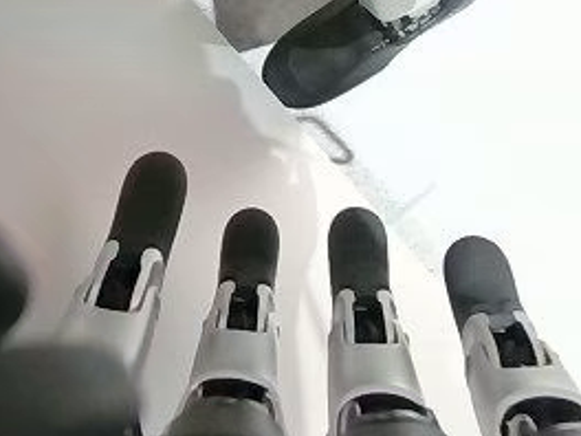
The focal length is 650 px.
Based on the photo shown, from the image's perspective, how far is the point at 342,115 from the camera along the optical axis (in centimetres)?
49.9

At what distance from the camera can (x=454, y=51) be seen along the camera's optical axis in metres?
0.483

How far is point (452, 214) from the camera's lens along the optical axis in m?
0.503

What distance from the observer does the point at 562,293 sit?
0.502 metres

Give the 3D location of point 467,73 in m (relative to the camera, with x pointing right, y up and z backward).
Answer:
(0.126, 0.103, -0.485)

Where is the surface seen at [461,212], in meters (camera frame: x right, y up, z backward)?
(0.127, 0.004, -0.502)

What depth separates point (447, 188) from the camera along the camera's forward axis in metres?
0.500

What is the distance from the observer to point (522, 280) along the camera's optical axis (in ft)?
1.660

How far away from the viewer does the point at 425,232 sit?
0.507 metres

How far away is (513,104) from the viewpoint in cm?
48.5

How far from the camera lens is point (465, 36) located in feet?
1.577
